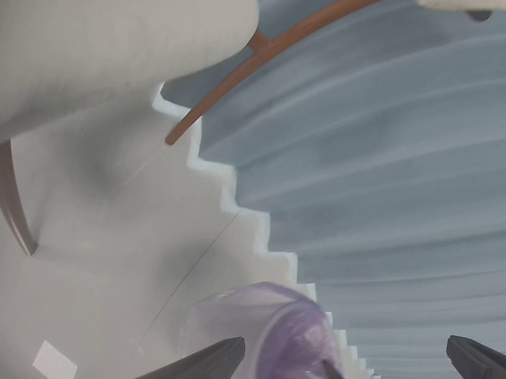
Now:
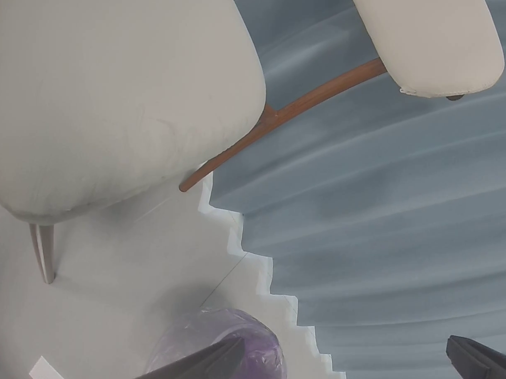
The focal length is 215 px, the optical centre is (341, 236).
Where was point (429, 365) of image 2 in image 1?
[428, 325]
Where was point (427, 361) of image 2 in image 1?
[427, 321]
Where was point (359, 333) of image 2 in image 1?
[361, 292]
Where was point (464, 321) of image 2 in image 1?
[466, 280]
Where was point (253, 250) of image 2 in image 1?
[248, 206]
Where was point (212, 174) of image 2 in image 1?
[201, 120]
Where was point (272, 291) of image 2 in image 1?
[270, 248]
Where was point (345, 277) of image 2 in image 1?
[347, 230]
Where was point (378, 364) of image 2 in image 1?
[379, 323]
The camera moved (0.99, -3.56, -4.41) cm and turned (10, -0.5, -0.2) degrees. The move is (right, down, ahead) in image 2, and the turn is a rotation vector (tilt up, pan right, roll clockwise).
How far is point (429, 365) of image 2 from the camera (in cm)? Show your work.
Same point in image 1: (428, 325)
Lens distortion: too large to triangulate
Depth by eye ≈ 86.0 cm
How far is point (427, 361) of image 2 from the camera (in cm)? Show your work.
Same point in image 1: (427, 321)
Lens distortion: too large to triangulate
Depth by eye ≈ 84.7 cm
